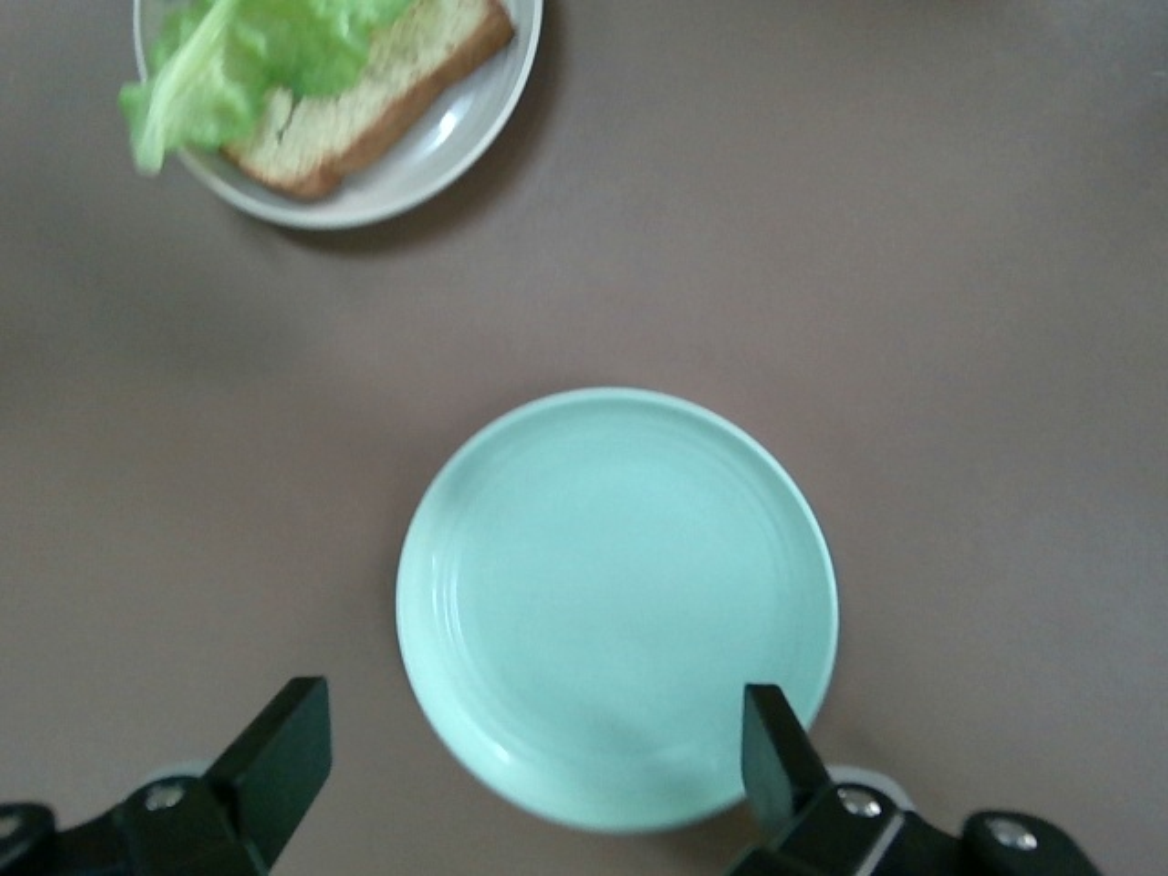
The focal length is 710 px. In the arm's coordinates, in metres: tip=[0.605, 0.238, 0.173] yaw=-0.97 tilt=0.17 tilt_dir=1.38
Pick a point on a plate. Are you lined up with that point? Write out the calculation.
Plate: at (614, 561)
Spot straight below the gripper: (606, 567)
Offset right in the picture ≈ 0.004 m
Offset up in the picture ≈ 0.004 m
Picture right, in the arm's axes = (cos(yaw), sin(yaw)) = (cos(-0.97), sin(-0.97)) = (0.565, -0.825)
Picture up, in the arm's axes = (-sin(yaw), cos(yaw)) = (0.825, 0.565)
Move = offset right · picture right + offset up · picture up = 0.004 · (0.565, -0.825) + 0.004 · (0.825, 0.565) = (0.006, -0.001) m
New position = tip + move = (0.605, 0.238) + (0.006, -0.001) = (0.611, 0.237) m
Distance to move = √(0.006² + (-0.001)²) = 0.006 m
Lined up (within 0.02 m)? 0.006 < 0.02, so yes
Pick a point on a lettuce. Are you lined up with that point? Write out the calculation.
Lettuce: at (221, 53)
Spot straight below the gripper: (606, 567)
Offset right in the picture ≈ -0.164 m
Offset up in the picture ≈ 0.236 m
Picture right, in the arm's axes = (cos(yaw), sin(yaw)) = (cos(-0.97), sin(-0.97)) = (0.565, -0.825)
Picture up, in the arm's axes = (-sin(yaw), cos(yaw)) = (0.825, 0.565)
Move = offset right · picture right + offset up · picture up = -0.164 · (0.565, -0.825) + 0.236 · (0.825, 0.565) = (0.102, 0.269) m
New position = tip + move = (0.605, 0.238) + (0.102, 0.269) = (0.707, 0.507) m
Distance to move = √(0.102² + 0.269²) = 0.288 m
Lined up (within 0.02 m)? 0.288 ≥ 0.02, so no
